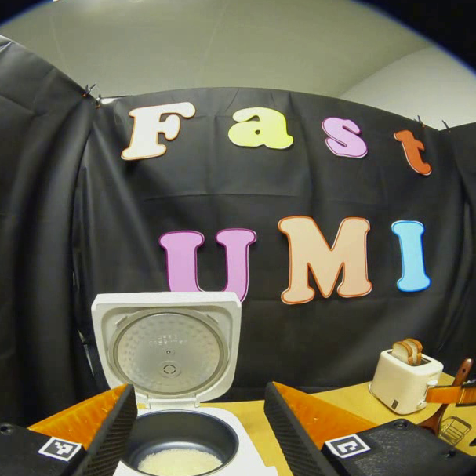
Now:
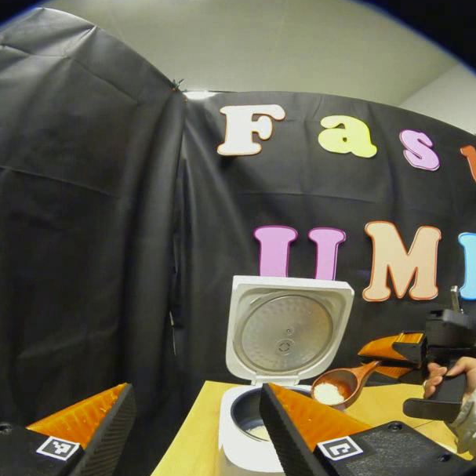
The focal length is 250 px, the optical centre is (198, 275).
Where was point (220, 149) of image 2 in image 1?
[124, 154]
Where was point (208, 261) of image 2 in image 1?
[109, 274]
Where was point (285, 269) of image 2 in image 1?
[193, 276]
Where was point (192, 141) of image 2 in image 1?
[97, 148]
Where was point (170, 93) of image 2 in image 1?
[79, 100]
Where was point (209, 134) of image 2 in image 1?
[116, 139]
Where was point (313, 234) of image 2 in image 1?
[221, 236]
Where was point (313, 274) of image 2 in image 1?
[221, 280]
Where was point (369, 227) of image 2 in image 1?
[283, 224]
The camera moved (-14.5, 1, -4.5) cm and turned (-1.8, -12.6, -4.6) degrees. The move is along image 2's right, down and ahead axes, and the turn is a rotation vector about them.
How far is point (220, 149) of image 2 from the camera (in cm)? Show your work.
Same point in image 1: (124, 154)
Lens distortion: too large to triangulate
Depth: about 90.8 cm
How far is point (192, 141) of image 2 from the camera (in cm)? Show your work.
Same point in image 1: (97, 148)
Lens distortion: too large to triangulate
Depth: about 90.4 cm
